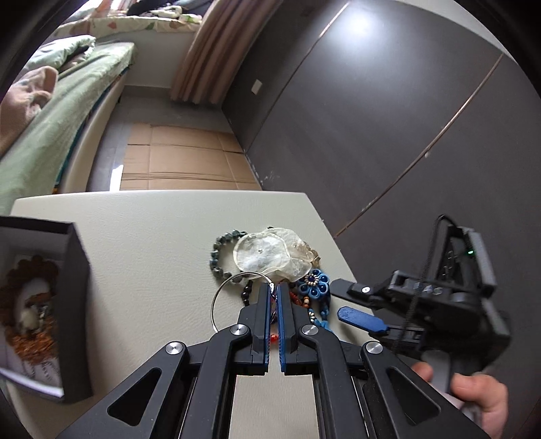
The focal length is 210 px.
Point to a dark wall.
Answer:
(372,118)

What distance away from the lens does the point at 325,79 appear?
65.6cm

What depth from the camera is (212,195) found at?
0.246 meters

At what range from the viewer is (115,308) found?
0.123 meters

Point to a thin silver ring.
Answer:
(219, 297)

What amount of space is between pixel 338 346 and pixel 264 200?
239 mm

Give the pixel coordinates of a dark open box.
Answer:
(50, 304)

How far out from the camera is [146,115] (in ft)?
3.143

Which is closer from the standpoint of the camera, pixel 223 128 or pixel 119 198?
pixel 119 198

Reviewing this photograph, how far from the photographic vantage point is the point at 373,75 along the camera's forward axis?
19.47 inches

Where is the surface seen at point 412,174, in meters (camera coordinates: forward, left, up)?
(0.472, -0.395, 0.170)

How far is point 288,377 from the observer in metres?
0.160

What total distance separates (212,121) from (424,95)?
1.277 meters

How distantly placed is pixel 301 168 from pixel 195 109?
103.8cm

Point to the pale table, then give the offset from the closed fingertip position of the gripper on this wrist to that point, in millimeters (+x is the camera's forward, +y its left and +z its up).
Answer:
[152, 236], offset (46, 115, 33)

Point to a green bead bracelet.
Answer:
(216, 257)

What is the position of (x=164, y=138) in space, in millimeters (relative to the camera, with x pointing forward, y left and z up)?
(925, 578, 517)

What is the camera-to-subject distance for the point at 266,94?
3.167 ft

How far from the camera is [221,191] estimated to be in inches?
10.16

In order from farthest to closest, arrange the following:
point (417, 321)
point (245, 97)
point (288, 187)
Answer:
point (245, 97) → point (288, 187) → point (417, 321)

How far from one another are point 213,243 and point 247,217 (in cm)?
6.0

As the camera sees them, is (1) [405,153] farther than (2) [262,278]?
Yes
